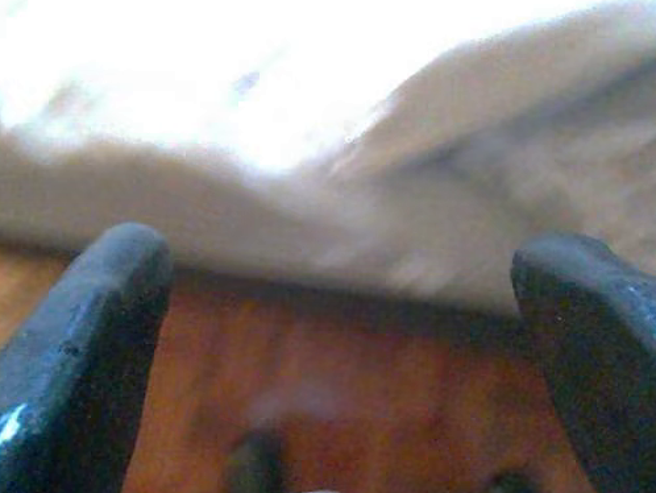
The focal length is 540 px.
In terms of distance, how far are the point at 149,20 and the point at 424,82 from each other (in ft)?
0.407

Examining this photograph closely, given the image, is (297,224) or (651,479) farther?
(297,224)

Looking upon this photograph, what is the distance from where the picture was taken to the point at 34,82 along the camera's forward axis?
0.233 metres

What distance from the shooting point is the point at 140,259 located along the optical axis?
0.274 ft

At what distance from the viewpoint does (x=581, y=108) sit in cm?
20.9

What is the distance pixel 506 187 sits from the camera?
25.2cm

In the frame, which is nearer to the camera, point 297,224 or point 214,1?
point 214,1

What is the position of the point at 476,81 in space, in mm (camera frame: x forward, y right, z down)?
(205, 57, -64)

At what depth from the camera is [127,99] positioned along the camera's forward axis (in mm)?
235

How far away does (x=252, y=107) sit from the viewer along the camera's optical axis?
9.36 inches

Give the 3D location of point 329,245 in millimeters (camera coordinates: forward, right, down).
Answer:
(320, 1, 0)

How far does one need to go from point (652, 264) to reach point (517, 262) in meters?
0.202

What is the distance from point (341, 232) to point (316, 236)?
0.016m

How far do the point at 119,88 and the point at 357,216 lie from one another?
0.134 meters

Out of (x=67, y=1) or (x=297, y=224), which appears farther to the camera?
(x=297, y=224)

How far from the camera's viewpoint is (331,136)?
243mm

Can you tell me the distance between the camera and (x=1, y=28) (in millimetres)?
224

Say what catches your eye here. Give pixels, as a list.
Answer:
- red-brown wood floor (327, 400)
